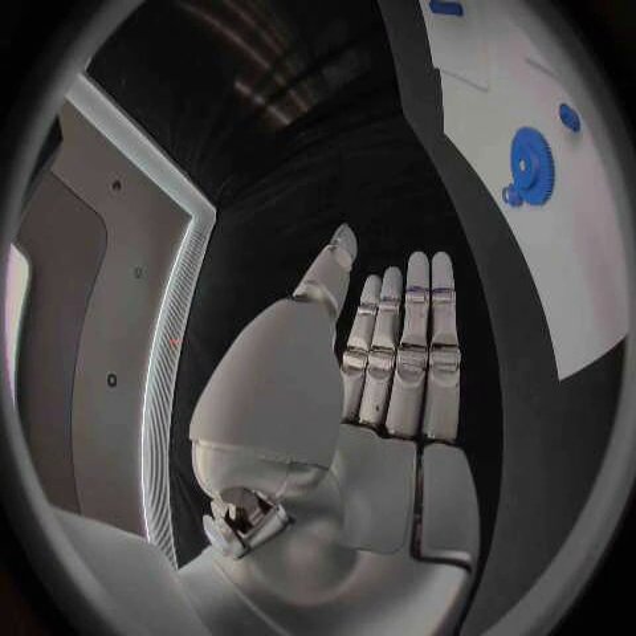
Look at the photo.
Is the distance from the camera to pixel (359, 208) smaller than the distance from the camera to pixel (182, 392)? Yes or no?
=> yes
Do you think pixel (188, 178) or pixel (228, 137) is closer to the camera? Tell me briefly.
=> Pixel (228, 137) is nearer.
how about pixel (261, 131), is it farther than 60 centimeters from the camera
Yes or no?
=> yes
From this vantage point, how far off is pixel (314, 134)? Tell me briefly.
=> Around 91.5 centimeters.
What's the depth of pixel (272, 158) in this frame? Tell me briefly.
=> It's 111.3 centimeters away.
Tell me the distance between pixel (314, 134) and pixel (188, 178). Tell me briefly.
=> Around 155.8 centimeters.
